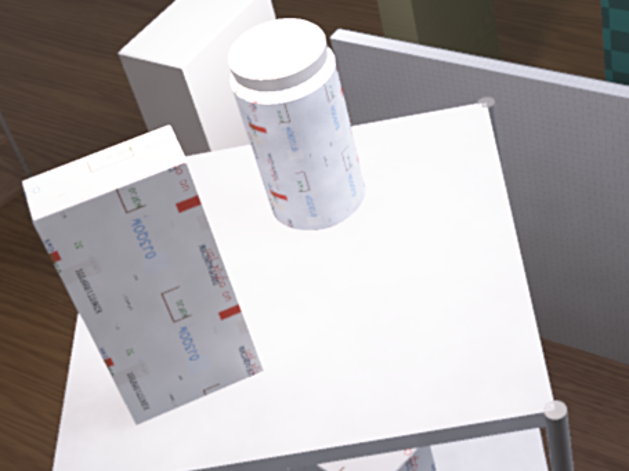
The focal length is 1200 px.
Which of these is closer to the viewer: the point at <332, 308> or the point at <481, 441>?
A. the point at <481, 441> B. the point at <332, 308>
B
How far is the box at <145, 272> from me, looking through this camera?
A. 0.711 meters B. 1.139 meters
A
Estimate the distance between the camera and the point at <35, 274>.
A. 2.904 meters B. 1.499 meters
A
